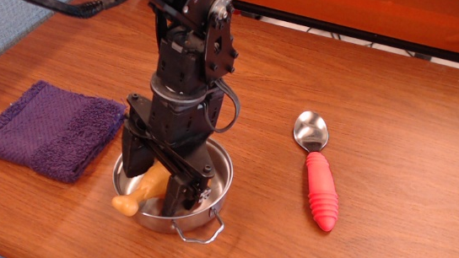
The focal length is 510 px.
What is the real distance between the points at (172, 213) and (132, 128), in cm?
7.4
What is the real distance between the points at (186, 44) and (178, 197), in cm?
11.3
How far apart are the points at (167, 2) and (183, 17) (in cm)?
1.3
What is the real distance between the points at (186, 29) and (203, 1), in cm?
5.4
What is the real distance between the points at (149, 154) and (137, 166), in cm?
1.4
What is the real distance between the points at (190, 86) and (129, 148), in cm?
9.6
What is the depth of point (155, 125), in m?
0.373
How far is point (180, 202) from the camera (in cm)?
37.9
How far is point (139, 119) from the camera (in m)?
0.404
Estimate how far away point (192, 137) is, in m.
0.383
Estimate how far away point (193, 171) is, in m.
0.373
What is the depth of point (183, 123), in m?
0.363
